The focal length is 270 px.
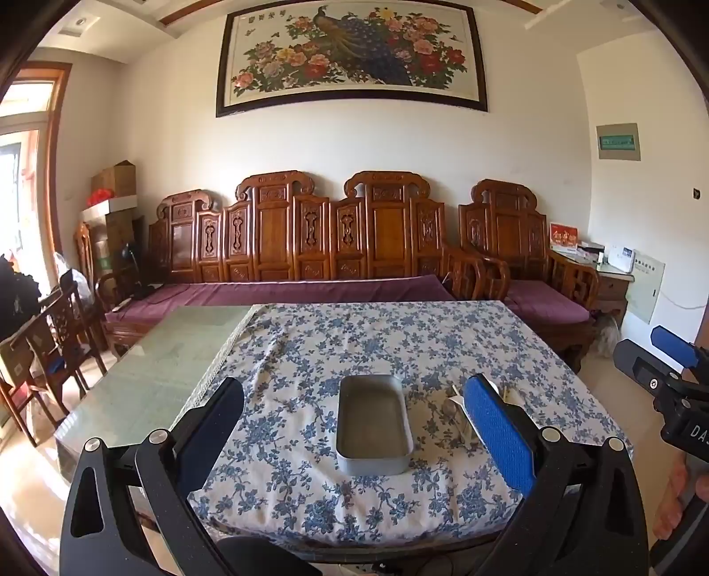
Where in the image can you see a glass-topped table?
[169, 355]

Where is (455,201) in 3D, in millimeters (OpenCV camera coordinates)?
(651, -644, 1589)

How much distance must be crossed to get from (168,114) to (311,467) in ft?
7.652

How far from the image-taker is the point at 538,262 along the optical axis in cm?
156.8

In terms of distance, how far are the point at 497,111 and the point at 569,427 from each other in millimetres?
1895

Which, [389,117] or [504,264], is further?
[389,117]

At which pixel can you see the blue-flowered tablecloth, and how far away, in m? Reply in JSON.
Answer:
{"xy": [377, 337], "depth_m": 0.789}

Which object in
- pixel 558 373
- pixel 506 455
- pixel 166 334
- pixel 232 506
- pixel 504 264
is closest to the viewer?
pixel 506 455

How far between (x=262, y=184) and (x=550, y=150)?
81.25 inches

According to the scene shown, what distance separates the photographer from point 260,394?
561 mm

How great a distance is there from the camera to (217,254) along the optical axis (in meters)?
1.632

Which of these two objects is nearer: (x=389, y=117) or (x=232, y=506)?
(x=232, y=506)

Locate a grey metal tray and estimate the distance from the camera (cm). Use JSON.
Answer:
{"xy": [373, 423], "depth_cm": 48.8}

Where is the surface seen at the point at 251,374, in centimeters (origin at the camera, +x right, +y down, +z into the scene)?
(-25.4, 18.1, 62.8)

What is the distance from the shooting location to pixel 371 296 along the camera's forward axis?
135.1 centimetres

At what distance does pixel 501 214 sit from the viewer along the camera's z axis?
1539 millimetres

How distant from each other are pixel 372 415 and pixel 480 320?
56.3cm

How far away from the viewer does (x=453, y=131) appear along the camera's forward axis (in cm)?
142.3

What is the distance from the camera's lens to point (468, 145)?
145.1cm

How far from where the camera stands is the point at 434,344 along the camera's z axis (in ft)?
2.447
